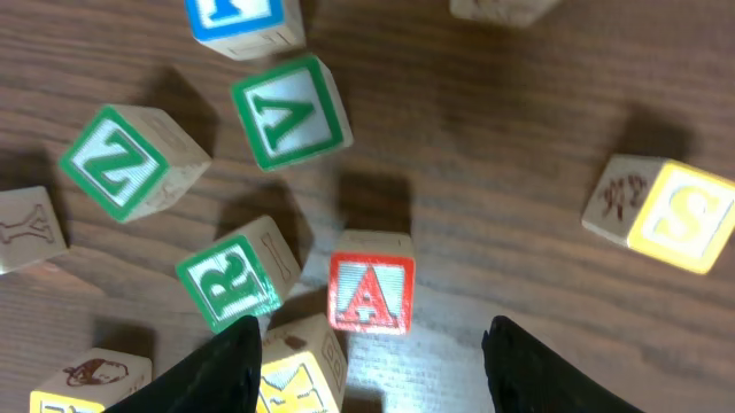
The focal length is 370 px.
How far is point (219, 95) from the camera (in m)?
0.149
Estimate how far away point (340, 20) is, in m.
0.142
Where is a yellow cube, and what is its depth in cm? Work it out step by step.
Location: (659, 210)
Opposite edges: (646, 253), (680, 163)
Apparent size = sqrt((680 - 646)**2 + (253 - 163)**2) = 96 px
Actual size ~ 3.1 cm
Distance from the camera = focal length * actual size / apparent size = 370 * 3.1 / 96 = 11.9 cm
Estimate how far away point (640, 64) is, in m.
0.140
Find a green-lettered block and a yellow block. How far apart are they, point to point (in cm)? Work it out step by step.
Green-lettered block: at (238, 275), depth ~ 13.0 cm
Yellow block: at (685, 223), depth ~ 11.9 cm
Difference in the image plane ~ 14.9 cm
Depth difference = 13.0 - 11.9 = 1.1 cm
Total distance = sqrt(difference in the image plane**2 + depth difference**2) = sqrt(14.9**2 + 1.1**2) = 14.9 cm
